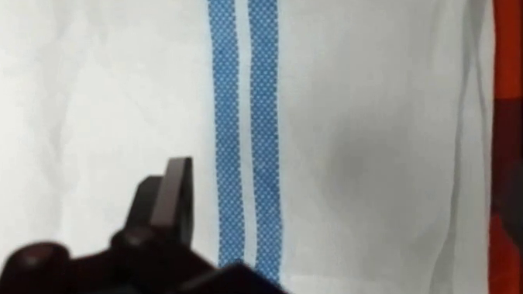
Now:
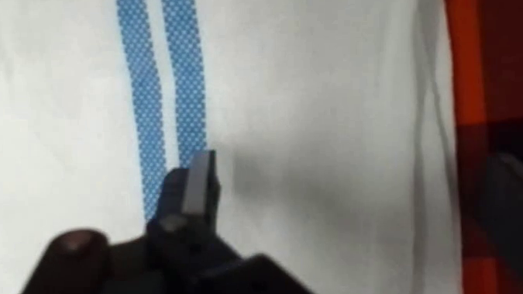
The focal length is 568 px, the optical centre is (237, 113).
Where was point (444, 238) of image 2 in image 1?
[477, 193]
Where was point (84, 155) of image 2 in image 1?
[166, 112]
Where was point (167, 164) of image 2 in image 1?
[239, 122]
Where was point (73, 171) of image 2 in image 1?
[155, 125]
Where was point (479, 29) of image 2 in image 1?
[521, 17]
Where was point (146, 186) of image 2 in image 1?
[219, 141]
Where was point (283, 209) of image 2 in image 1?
[339, 164]
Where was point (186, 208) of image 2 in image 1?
on the gripper
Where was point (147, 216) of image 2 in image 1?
[218, 166]
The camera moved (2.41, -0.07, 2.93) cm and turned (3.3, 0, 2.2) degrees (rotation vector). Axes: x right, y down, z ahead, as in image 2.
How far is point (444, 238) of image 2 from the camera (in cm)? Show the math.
Match in image 1: (477, 193)
Lens distortion: small
Without the rotation = (477, 193) rotated by (-3.3, 0, -2.2) degrees = (483, 217)
Parallax in x = 483 - 444 = 39 px
Pixels from centre = 483 - 237 = 246 px
Depth = (focal length * move right - pixels from centre * move ahead) / parallax = (568 * 2.41 - 246 * 2.93) / 39 = (1368.88 - 720.78) / 39 = 648.1 / 39 = 16.6 cm
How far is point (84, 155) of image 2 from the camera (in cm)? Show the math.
Match in image 1: (166, 112)
Lens distortion: small
Without the rotation = (166, 112) rotated by (-3.3, 0, -2.2) degrees = (167, 147)
Parallax in x = 167 - 84 = 83 px
Pixels from centre = 167 - 237 = -70 px
Depth = (focal length * move right - pixels from centre * move ahead) / parallax = (568 * 2.41 - (-70) * 2.93) / 83 = (1368.88 - (-205.1)) / 83 = 1573.98 / 83 = 19.0 cm
